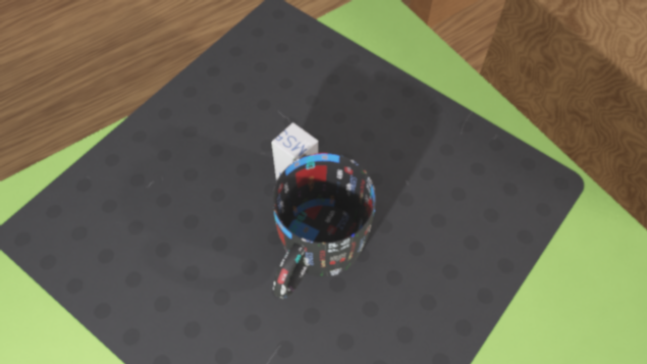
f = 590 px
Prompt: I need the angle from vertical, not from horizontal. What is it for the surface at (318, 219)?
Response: 90 deg

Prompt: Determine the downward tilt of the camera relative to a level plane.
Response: 60 deg

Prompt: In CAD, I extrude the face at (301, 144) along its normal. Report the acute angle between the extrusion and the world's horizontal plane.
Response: 90 deg

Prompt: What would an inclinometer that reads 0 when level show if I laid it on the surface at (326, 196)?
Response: 83 deg

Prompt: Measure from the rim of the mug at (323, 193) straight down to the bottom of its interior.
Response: 75 millimeters

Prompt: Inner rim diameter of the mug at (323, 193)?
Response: 73 millimeters

